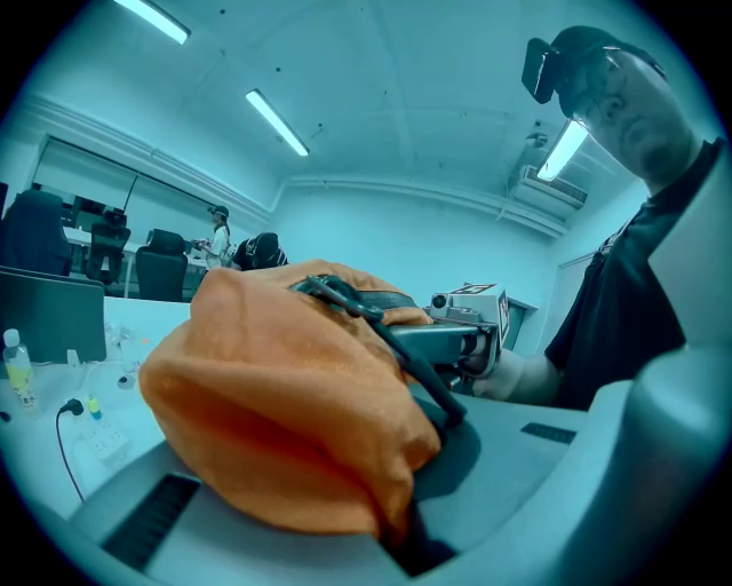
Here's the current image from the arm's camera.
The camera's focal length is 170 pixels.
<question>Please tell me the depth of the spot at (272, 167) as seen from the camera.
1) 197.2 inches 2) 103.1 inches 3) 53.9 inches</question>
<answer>2) 103.1 inches</answer>
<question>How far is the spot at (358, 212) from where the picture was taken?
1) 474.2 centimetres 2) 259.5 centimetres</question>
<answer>2) 259.5 centimetres</answer>
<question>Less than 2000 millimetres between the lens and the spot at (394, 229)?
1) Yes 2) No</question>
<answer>2) No</answer>
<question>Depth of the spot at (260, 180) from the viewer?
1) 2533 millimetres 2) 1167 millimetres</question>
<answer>1) 2533 millimetres</answer>
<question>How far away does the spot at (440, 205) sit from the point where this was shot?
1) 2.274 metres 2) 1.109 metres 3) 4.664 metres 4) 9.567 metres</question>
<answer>1) 2.274 metres</answer>
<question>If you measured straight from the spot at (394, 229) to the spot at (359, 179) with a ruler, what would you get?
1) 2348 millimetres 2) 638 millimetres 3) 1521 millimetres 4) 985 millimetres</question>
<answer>4) 985 millimetres</answer>
